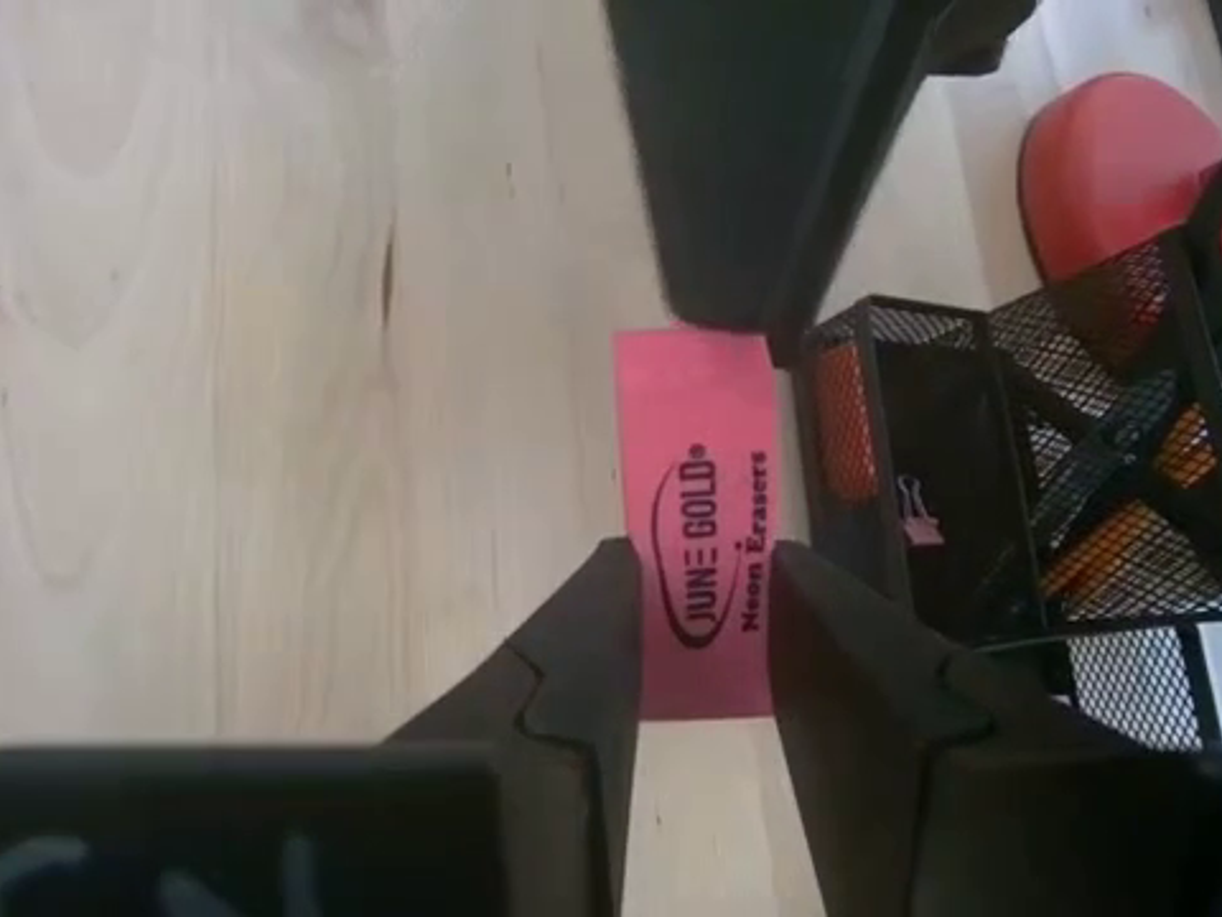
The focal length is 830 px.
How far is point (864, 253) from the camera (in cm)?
30.4
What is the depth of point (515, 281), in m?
0.24
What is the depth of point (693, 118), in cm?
8.4
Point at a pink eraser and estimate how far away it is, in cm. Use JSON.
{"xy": [691, 373], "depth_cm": 10.0}
